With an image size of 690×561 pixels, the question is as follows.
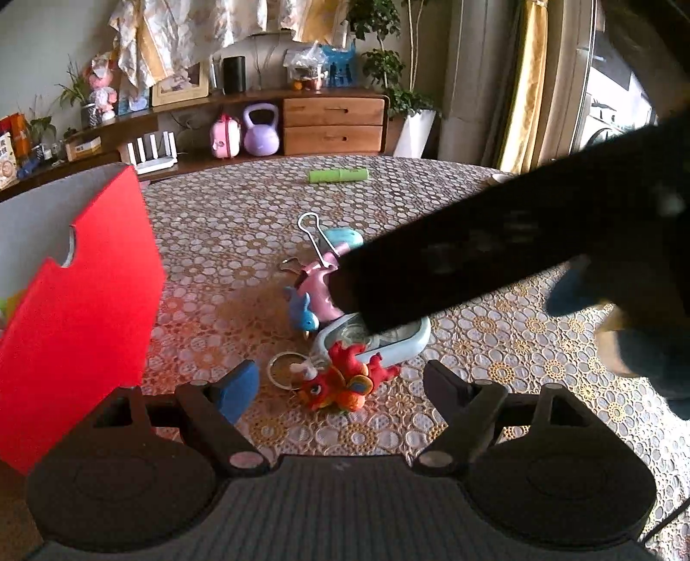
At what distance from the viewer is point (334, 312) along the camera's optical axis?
0.666ft

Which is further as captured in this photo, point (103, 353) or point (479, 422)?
point (103, 353)

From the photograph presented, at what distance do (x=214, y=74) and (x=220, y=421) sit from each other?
6.024 feet

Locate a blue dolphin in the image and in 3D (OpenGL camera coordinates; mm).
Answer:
[304, 312], at (-23, -16, -200)

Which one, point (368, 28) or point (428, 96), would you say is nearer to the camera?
point (368, 28)

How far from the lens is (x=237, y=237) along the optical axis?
1.004 feet

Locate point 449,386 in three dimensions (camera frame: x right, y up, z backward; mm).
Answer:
(40, -37, -112)

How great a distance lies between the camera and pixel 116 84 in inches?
45.97

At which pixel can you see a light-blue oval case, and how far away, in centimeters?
(400,340), 19.3 centimeters

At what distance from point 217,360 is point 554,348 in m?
0.25

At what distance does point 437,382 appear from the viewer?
12.2 centimetres

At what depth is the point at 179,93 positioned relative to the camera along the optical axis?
4.383ft

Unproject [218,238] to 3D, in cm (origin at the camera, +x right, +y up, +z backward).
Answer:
(-12.3, 4.9, -30.5)

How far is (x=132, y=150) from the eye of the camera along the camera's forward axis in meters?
1.30

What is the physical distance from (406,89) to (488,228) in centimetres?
178.2

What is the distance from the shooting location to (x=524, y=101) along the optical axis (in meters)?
1.22

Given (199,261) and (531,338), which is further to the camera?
(199,261)

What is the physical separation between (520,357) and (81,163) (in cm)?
185.7

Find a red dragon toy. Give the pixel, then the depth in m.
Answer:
(345, 383), 0.165 m

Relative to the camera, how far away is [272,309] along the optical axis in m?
0.23
